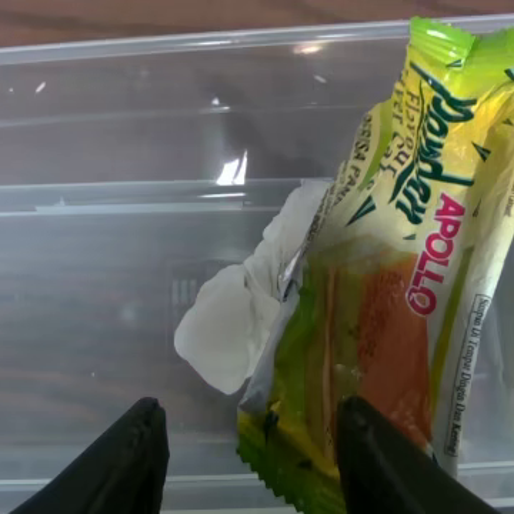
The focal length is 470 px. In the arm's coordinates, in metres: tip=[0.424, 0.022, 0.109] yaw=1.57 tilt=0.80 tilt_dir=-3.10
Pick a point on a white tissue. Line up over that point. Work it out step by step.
White tissue: at (229, 349)
Spot straight below the gripper: (255, 423)
Error right in the picture ~ -0.012 m
Error up in the picture ~ 0.031 m
Picture right, in the arm's axes = (cos(yaw), sin(yaw)) = (cos(1.57), sin(1.57)) = (0.001, 1.000)
Picture up, in the arm's axes = (-sin(yaw), cos(yaw)) = (-1.000, 0.001)
Move = error right * picture right + error up * picture up = -0.012 * (0.001, 1.000) + 0.031 * (-1.000, 0.001) = (-0.031, -0.012) m
Target = tip + move = (0.424, 0.022) + (-0.031, -0.012) = (0.393, 0.010) m
Length of the move = sqrt((-0.031)**2 + (-0.012)**2) = 0.033 m
Lined up already (within 0.02 m)? 0.033 >= 0.02, so no
